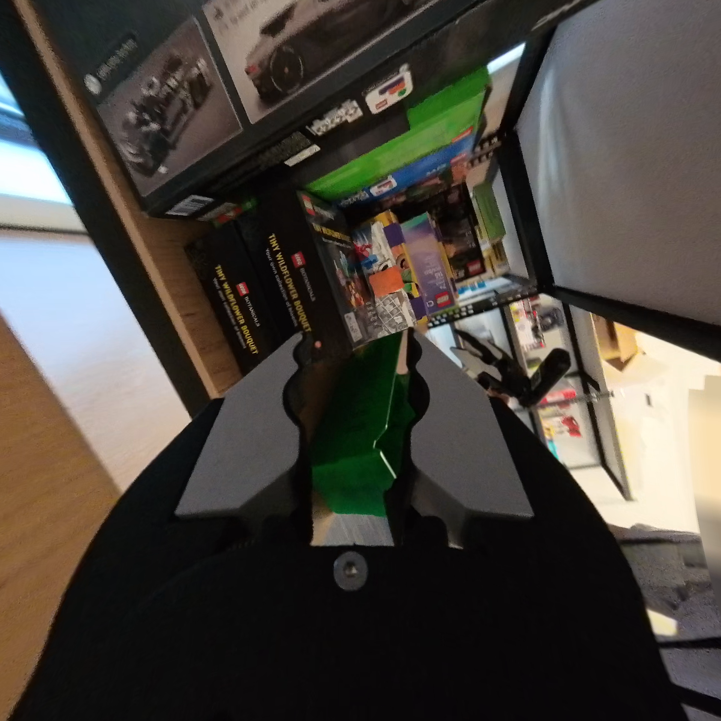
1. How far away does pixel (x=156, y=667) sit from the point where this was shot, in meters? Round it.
0.04 meters
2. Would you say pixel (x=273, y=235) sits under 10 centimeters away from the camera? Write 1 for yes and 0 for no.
0
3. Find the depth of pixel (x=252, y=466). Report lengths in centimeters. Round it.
7 centimeters
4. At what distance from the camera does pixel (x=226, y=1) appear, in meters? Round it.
0.17 meters
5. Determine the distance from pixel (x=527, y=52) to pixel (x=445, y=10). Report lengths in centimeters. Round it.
80 centimeters
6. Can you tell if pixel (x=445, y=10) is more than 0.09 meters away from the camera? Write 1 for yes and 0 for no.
1
